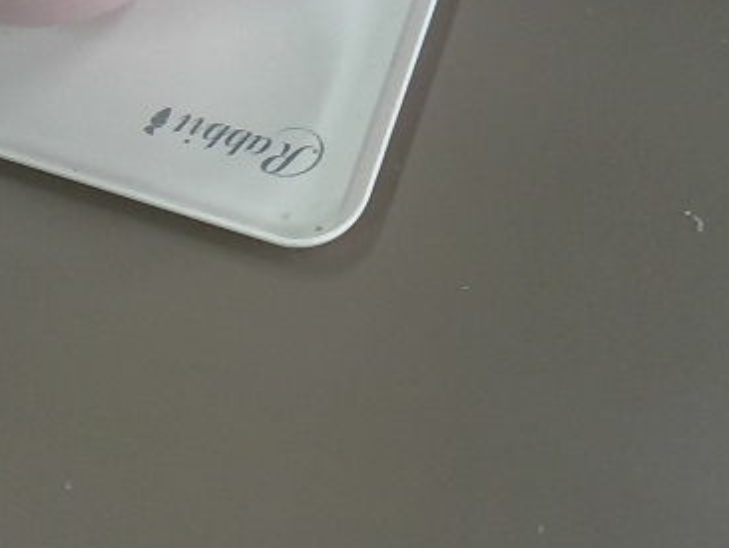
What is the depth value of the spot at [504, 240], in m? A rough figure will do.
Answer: I'd estimate 0.44 m.
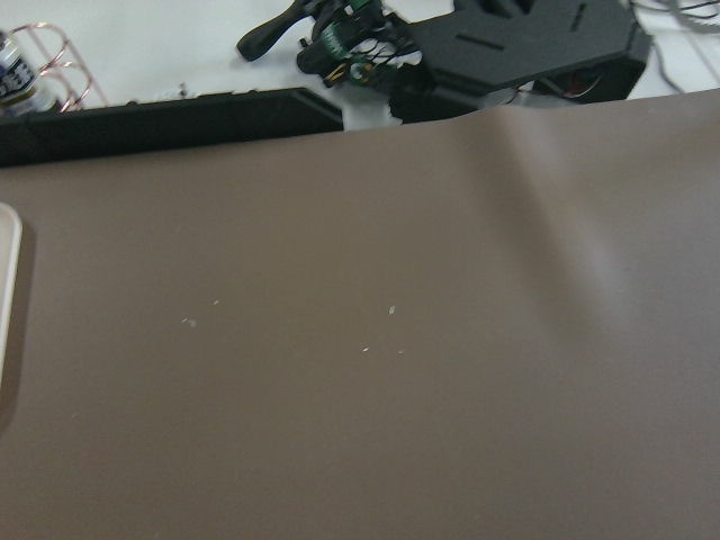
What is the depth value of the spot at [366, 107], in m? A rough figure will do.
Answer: I'd estimate 0.64 m.
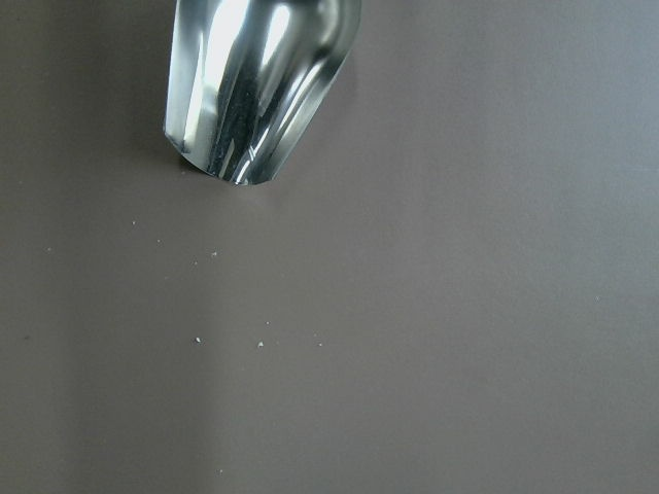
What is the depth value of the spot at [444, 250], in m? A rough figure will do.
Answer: I'd estimate 0.30 m.
